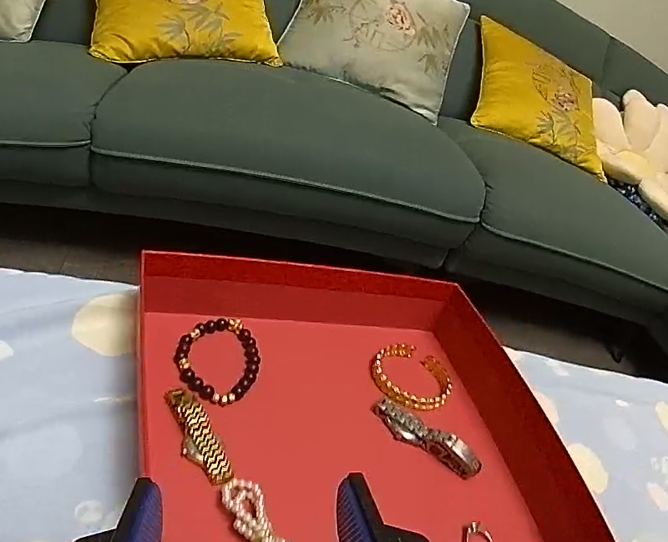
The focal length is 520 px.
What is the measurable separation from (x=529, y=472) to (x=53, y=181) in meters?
0.81

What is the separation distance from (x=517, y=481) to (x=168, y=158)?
68.3 cm

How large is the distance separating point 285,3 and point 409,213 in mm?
679

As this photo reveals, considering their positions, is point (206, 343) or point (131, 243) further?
point (131, 243)

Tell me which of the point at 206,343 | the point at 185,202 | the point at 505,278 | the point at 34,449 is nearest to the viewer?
the point at 34,449

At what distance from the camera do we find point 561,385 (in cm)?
41.8

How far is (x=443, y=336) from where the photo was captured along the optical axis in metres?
0.40

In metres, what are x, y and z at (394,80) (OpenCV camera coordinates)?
(0.152, -0.452, 1.163)

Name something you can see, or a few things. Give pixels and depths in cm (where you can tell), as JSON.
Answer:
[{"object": "gold bangle", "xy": [412, 376]}, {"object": "gold watch", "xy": [202, 436], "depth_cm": 25.0}, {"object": "red tray", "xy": [374, 527], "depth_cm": 9.4}, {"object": "silver ring", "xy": [475, 540]}, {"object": "dark bead bracelet", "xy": [216, 361]}, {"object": "silver watch", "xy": [429, 439], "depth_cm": 30.2}]

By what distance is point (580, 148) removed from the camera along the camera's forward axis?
1.26 meters

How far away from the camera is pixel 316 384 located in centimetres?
32.3

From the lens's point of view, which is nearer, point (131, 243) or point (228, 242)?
point (131, 243)

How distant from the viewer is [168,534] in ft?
0.67

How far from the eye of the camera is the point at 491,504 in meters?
0.28

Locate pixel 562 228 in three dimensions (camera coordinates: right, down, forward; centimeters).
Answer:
(46.8, -10.1, 99.1)

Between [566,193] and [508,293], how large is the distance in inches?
17.39

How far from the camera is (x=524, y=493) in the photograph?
0.29 m

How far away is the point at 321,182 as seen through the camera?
84.6cm
